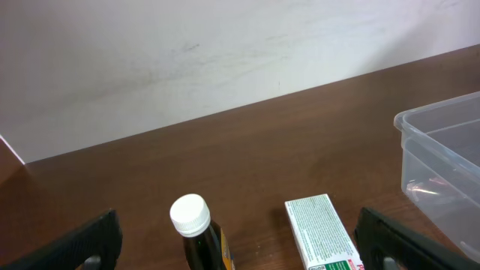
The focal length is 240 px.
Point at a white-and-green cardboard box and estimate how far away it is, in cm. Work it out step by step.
Pixel: (327, 250)
Opposite edges: (297, 245), (344, 228)
Size in pixels = sqrt((344 - 297)^2 + (245 - 228)^2) = 50 px
True size ≈ 5.1 cm
Distance = focal length * true size / size in pixels = 240 * 5.1 / 50 = 24.5 cm
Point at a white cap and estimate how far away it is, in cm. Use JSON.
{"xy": [189, 210], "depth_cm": 17.3}
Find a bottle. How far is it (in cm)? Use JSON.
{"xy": [205, 246], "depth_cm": 18.4}
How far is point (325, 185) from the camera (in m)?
0.337
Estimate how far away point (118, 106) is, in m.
0.616
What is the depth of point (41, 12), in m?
0.507
